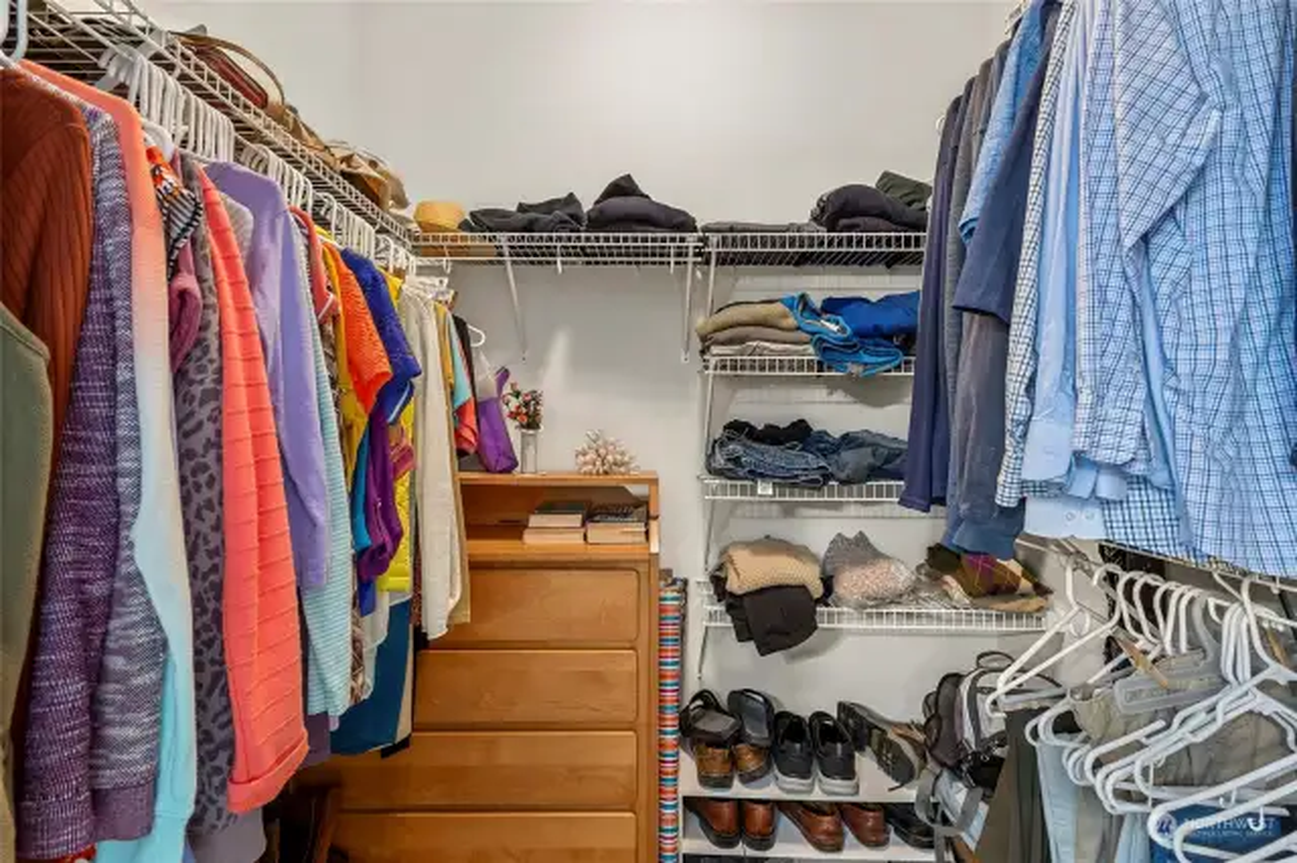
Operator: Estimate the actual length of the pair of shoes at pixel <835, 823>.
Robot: about 30 cm
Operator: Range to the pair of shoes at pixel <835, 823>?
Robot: about 207 cm
